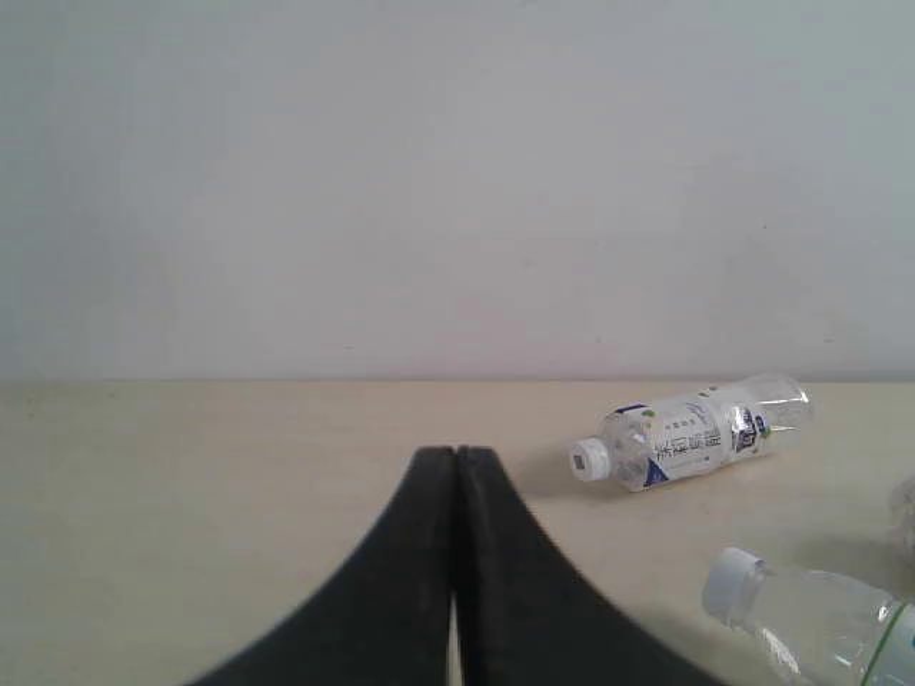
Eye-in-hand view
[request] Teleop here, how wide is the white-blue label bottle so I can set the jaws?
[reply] 5.9 cm
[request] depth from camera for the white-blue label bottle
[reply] 52.9 cm
